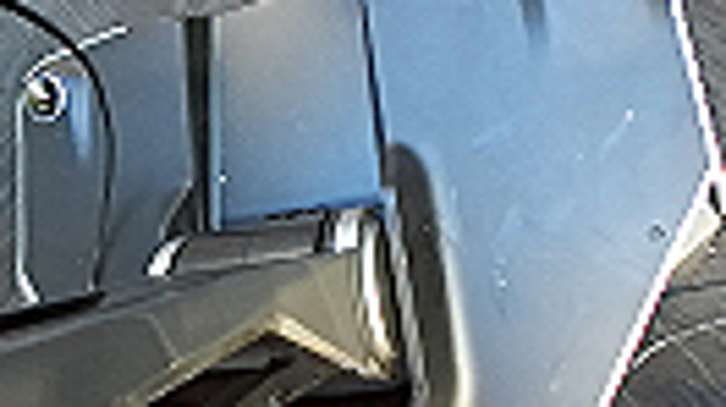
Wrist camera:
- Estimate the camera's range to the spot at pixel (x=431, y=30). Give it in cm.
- ~42.9 cm
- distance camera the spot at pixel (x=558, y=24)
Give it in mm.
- ~396 mm
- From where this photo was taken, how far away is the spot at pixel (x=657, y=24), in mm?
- ~375 mm
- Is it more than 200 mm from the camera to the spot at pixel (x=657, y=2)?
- Yep
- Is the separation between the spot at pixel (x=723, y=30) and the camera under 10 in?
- Nope
